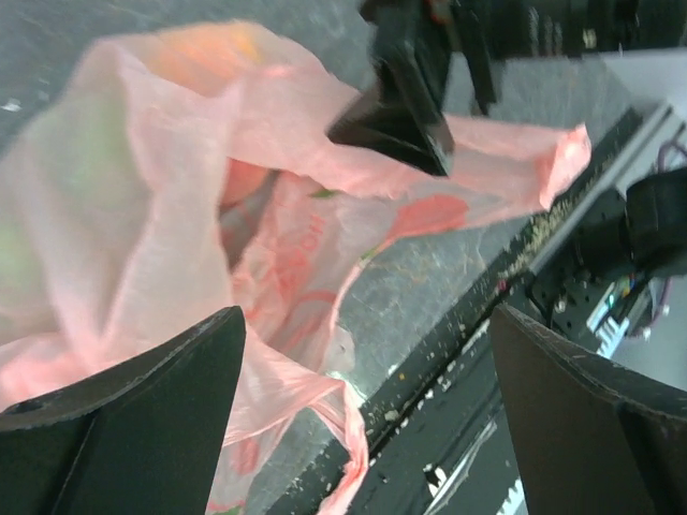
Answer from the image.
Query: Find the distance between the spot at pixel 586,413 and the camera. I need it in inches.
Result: Somewhere near 3.2 inches.
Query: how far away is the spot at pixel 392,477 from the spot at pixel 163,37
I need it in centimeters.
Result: That's roughly 37.8 centimeters.
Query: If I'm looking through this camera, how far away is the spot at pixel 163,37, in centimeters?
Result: Roughly 34.7 centimeters from the viewpoint.
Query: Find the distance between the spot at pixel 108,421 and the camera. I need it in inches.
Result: About 2.9 inches from the camera.
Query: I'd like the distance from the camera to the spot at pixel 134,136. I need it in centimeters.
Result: 25.8 centimeters, roughly.
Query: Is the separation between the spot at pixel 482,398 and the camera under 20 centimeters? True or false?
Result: False.
